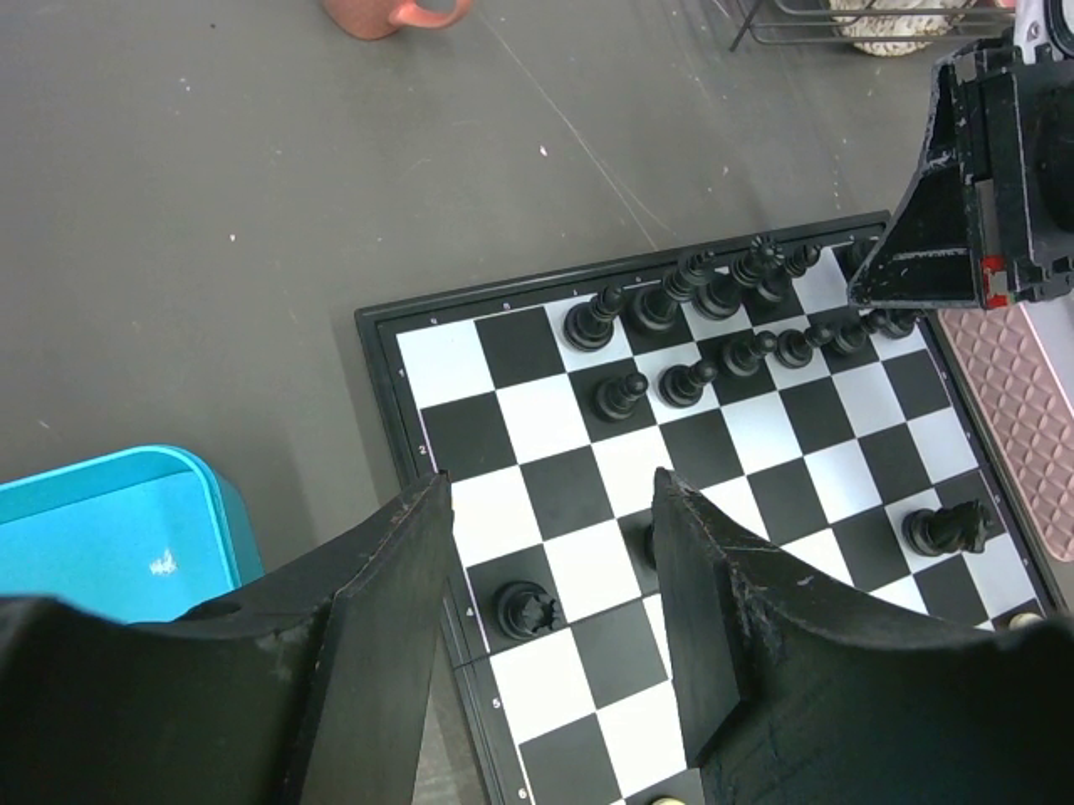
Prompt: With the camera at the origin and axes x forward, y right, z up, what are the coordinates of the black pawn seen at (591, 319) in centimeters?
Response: (30.2, 2.1, 3.9)

